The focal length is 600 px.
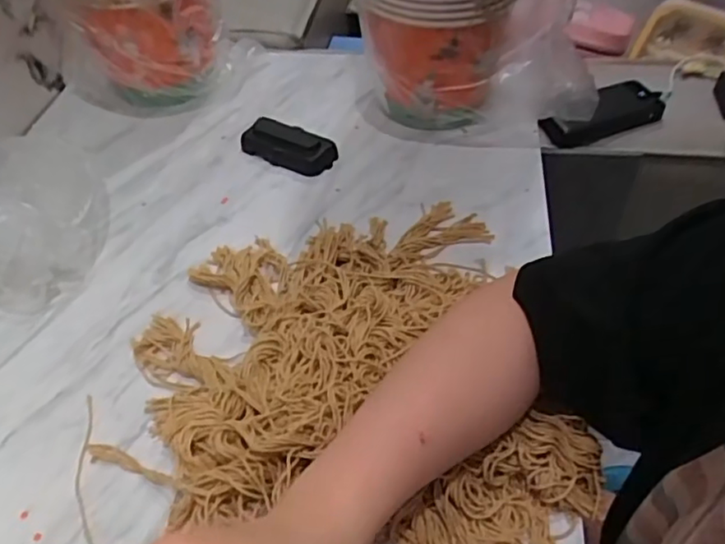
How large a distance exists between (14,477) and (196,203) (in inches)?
11.81

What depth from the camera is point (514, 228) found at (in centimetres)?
57.8

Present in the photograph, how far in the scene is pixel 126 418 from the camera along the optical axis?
459mm

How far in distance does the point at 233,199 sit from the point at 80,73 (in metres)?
0.300

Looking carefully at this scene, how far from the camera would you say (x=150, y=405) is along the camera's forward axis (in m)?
0.461

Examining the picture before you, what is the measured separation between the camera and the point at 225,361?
487 millimetres

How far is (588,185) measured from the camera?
75.7 cm

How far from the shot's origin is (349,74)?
79.9 centimetres

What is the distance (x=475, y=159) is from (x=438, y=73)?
10.5cm

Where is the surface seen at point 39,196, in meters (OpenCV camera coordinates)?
(-0.309, -0.072, 0.576)

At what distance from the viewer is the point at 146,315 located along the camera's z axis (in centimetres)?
52.1

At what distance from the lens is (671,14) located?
1134 mm

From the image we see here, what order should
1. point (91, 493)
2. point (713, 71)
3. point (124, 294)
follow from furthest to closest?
point (713, 71) > point (124, 294) > point (91, 493)

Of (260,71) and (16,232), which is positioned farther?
(260,71)

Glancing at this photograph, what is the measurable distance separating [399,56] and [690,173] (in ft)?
1.368

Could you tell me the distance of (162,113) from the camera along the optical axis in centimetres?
74.5

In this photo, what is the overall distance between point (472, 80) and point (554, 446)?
37.4cm

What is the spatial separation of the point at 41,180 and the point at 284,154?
0.775 feet

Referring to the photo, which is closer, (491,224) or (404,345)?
(404,345)

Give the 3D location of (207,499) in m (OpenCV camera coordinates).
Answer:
(-0.100, 0.147, 0.391)

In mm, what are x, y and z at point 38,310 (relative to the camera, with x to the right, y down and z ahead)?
(-287, 34, 534)

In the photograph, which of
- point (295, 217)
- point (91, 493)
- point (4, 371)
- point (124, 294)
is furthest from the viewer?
point (295, 217)

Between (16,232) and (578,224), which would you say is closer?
(16,232)
